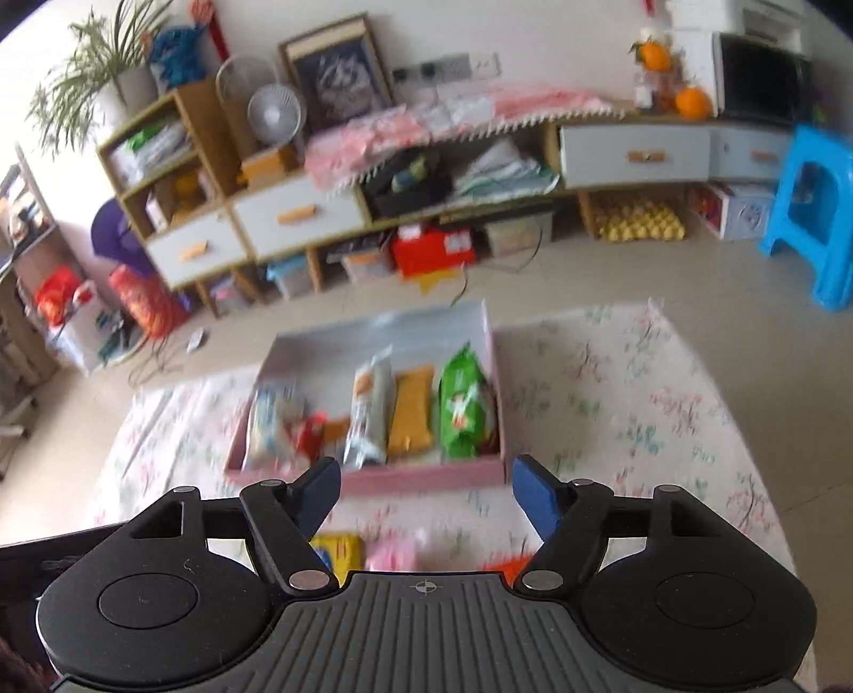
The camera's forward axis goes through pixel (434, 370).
Report x, y, z in m for the green packet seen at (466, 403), relative to the camera, with axes x right, y down, z forward.
Answer: [0.029, 0.027, 0.300]
